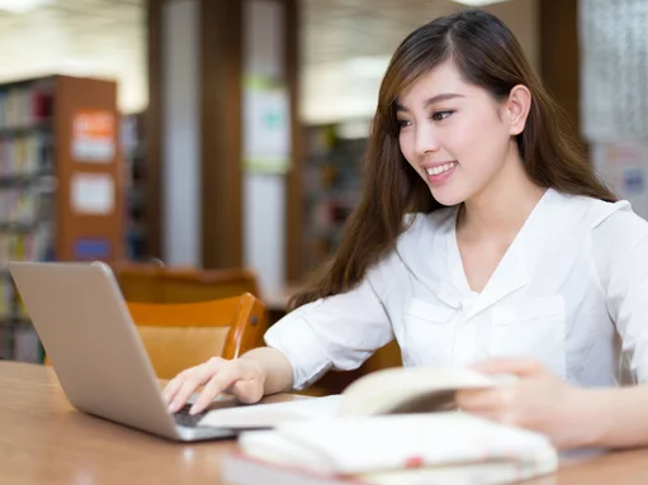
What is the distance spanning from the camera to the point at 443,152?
152 cm

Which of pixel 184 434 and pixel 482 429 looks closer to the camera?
pixel 482 429

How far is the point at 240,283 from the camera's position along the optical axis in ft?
13.3

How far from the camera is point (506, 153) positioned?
1.63 meters

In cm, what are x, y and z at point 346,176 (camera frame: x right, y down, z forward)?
(26, -75, 1066)

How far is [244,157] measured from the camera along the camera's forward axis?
7.06 m

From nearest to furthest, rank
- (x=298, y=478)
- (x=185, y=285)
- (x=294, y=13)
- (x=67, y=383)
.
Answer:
(x=298, y=478) → (x=67, y=383) → (x=185, y=285) → (x=294, y=13)

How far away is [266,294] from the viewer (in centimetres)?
480

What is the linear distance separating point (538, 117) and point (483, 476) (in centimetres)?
91

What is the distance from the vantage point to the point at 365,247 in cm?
177

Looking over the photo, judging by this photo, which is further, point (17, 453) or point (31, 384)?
point (31, 384)

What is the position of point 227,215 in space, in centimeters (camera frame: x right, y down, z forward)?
(-72, -20, 697)

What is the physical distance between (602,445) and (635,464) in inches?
1.6

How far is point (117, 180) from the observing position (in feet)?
20.7

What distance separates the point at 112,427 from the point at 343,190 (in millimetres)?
9488

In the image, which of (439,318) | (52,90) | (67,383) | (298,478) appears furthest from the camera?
(52,90)

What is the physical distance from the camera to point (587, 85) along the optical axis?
14.8ft

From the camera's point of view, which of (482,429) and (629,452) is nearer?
(482,429)

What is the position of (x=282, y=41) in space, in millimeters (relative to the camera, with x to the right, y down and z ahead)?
(-324, -1558, 7263)

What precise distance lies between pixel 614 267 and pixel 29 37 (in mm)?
9763

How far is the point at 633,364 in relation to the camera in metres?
1.32

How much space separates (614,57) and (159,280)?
7.80 ft

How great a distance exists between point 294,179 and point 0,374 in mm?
5678
